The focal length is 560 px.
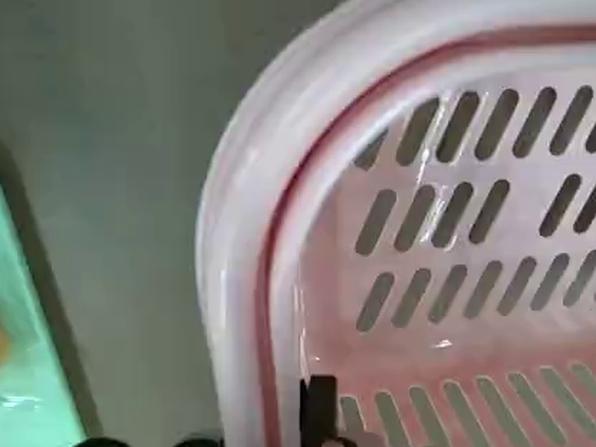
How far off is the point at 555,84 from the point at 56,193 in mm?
299

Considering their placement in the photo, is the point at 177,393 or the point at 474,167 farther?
the point at 177,393

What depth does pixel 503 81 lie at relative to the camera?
0.226 metres

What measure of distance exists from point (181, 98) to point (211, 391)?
0.209 m

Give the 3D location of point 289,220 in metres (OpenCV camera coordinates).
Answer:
(-0.001, -0.001, 0.088)

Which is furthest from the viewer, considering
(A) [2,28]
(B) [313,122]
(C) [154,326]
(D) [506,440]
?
(C) [154,326]

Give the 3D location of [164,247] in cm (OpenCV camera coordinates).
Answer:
(-8.6, 1.6, 36.9)

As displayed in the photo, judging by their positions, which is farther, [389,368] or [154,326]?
[154,326]

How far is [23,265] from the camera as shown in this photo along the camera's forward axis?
385 mm

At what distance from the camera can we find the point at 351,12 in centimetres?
8.5

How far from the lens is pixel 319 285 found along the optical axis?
250mm

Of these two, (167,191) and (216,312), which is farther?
(167,191)

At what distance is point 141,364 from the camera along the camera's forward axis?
40.7 cm

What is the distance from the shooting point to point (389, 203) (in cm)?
24.1

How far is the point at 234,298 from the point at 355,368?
0.608ft

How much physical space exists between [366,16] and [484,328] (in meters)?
0.221

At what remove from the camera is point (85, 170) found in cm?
35.6

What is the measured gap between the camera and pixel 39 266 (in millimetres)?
387

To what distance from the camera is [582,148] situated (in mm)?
239

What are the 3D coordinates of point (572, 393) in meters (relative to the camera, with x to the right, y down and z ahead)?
(0.124, 0.077, 0.245)

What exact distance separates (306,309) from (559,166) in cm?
13.1

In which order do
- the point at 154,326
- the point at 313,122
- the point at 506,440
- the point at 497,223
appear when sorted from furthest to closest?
the point at 154,326, the point at 497,223, the point at 506,440, the point at 313,122

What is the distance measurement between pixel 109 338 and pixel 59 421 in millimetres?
89
